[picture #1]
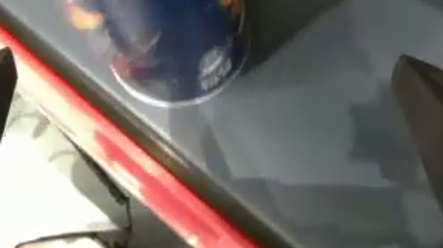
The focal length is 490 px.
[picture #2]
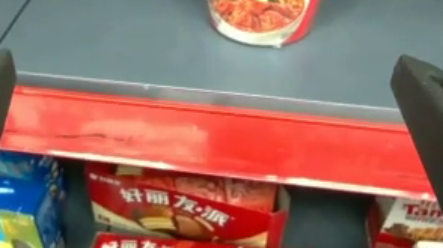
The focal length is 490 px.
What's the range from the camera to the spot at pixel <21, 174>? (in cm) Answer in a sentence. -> I'd say 57 cm.
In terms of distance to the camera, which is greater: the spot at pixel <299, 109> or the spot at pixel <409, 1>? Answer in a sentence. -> It would be the spot at pixel <409, 1>.
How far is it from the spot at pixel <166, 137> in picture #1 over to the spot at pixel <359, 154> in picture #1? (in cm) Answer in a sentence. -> They're about 9 cm apart.
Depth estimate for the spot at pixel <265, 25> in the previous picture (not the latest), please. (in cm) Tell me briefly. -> Somewhere near 24 cm.
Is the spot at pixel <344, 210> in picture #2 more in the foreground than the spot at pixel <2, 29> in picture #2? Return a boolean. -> False
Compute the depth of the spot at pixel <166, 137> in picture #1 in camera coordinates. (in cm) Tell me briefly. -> Roughly 23 cm from the viewpoint.
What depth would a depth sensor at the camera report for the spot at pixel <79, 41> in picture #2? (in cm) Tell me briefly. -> 32 cm or so.
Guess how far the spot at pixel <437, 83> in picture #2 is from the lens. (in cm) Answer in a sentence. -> It's about 11 cm away.
